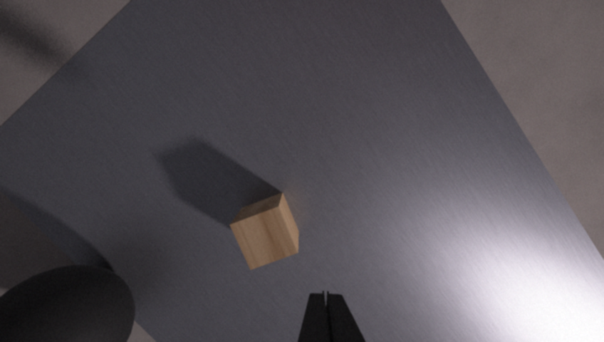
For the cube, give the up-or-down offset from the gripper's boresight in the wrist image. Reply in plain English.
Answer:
You need 0.006 metres up.
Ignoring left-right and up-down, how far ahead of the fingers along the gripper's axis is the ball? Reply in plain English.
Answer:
About 0.026 metres.
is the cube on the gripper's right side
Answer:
no
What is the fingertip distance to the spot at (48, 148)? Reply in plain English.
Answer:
Looks like 0.186 metres.
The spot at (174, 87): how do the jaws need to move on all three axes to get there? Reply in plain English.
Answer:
The spot at (174, 87) is 0.084 metres left, 0.084 metres up and 0.075 metres forward.
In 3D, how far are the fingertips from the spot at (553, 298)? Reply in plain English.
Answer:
Roughly 0.189 metres.
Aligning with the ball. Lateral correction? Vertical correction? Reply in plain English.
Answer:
The move is 0.121 metres left and 0.024 metres down.
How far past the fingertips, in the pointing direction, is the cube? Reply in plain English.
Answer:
0.046 metres more.
